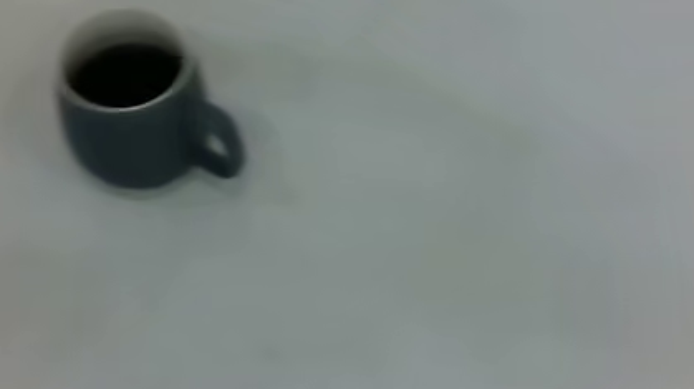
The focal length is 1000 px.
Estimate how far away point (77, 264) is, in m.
0.642
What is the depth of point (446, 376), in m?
0.620
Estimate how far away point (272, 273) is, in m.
0.646
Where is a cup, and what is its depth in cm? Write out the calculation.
Pixel: (141, 124)
Edges: (84, 22), (178, 177)
Size in pixels = sqrt((178 - 84)**2 + (177 - 22)**2) = 181 px
Physical size ~ 11.2 cm
Depth = focal length * physical size / size in pixels = 1000 * 11.2 / 181 = 61.9 cm
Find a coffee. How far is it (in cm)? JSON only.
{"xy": [126, 75], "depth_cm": 65.2}
